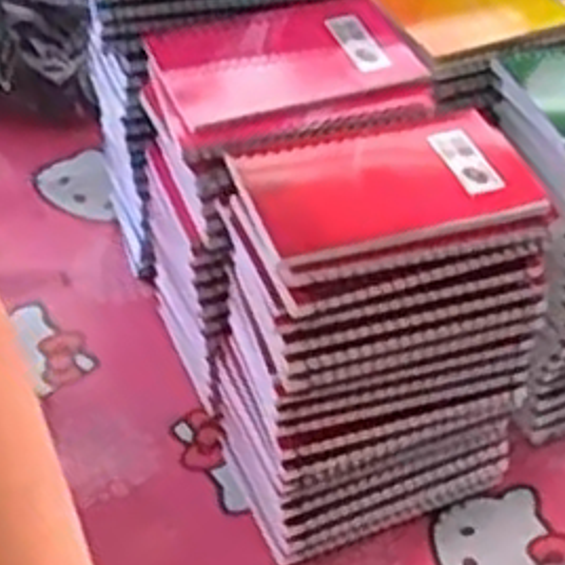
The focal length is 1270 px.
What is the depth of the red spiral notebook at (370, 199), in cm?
60.0
